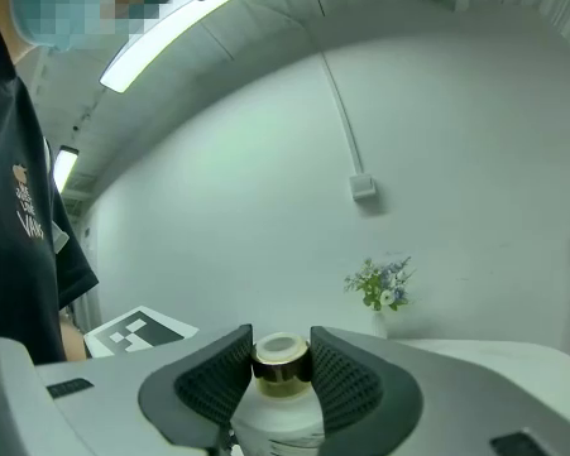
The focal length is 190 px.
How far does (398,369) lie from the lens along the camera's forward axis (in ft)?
0.171

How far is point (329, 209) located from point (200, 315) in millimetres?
957

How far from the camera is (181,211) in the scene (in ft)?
3.796

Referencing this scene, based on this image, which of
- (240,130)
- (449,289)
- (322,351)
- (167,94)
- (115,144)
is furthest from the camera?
(115,144)

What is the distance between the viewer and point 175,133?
1.273 m

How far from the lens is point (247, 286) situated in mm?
917

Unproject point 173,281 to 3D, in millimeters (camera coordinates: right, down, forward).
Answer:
(-753, 360, 1153)

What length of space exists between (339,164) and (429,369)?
812 mm

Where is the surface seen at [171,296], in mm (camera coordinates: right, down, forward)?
(-788, 475, 1159)

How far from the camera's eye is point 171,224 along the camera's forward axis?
1.194m

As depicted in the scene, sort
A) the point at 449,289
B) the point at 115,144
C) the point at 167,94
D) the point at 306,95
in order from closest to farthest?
the point at 449,289 → the point at 306,95 → the point at 167,94 → the point at 115,144

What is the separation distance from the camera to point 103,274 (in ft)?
5.753

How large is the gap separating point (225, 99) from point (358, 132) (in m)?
0.896

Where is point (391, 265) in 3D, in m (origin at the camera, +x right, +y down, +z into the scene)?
(0.357, 0.126, 0.590)

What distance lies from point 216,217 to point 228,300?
0.455m

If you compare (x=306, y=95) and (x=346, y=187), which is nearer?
(x=346, y=187)

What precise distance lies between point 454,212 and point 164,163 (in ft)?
5.803

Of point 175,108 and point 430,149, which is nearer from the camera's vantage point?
point 430,149

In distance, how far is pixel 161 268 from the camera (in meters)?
1.216

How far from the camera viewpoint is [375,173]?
27.97 inches

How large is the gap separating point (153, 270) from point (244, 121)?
124.6cm

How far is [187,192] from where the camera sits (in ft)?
3.749

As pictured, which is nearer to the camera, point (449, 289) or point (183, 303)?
point (449, 289)
